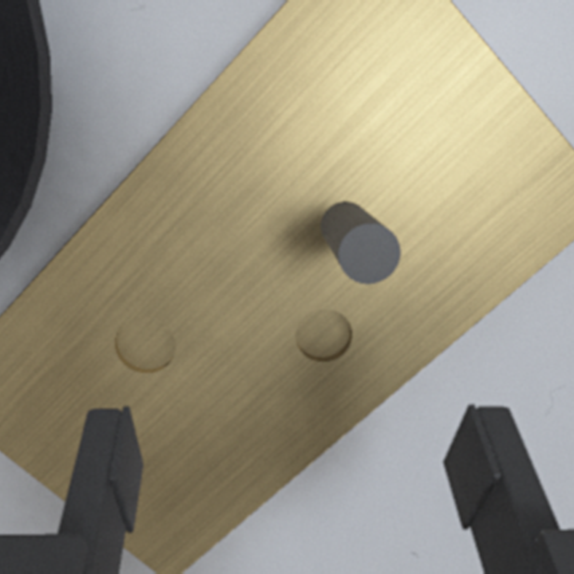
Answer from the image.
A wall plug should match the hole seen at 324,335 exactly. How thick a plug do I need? 17 mm.
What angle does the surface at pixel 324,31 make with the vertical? 90°.
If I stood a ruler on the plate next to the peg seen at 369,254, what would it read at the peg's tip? 38 mm.
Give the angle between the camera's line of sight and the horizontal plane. 74°.
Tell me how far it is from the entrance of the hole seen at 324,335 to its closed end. 4 mm.
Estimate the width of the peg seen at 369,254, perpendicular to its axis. 14 mm.
